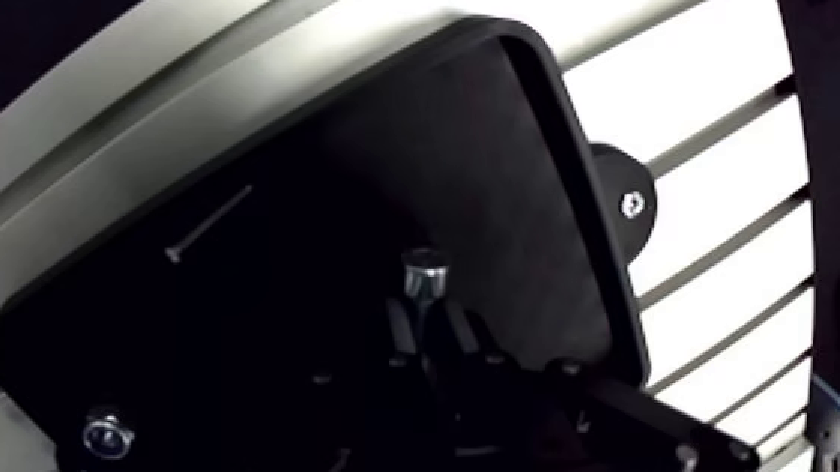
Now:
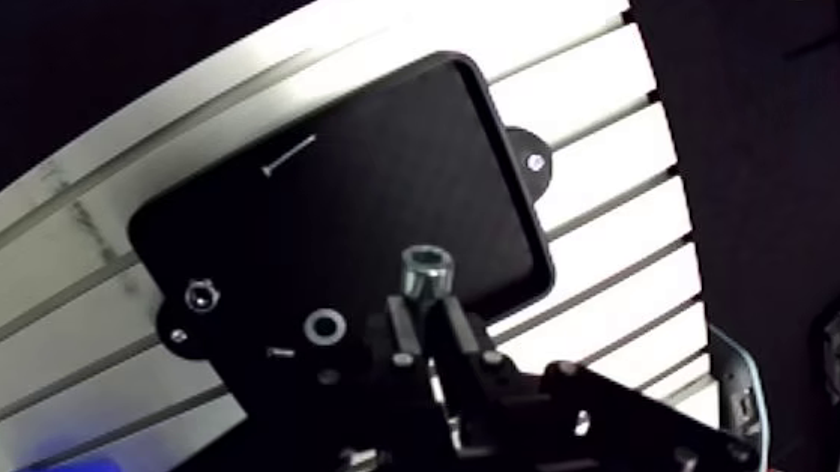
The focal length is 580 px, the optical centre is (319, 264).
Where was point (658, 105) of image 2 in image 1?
[793, 101]
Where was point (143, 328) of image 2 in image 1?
[43, 462]
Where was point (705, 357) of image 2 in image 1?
[802, 417]
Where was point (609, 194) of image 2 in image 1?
[723, 237]
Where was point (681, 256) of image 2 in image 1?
[798, 306]
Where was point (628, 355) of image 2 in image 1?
hidden
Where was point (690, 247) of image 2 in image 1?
[809, 293]
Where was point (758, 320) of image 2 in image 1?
hidden
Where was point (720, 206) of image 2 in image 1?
hidden
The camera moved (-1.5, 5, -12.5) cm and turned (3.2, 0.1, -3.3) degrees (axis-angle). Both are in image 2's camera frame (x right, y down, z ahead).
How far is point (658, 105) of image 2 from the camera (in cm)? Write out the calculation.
Match in image 1: (793, 101)
Lens distortion: too large to triangulate
Estimated depth ≈ 29.0 cm
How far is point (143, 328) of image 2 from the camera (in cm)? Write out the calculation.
Match in image 1: (43, 462)
Lens distortion: too large to triangulate
Estimated depth ≈ 33.1 cm
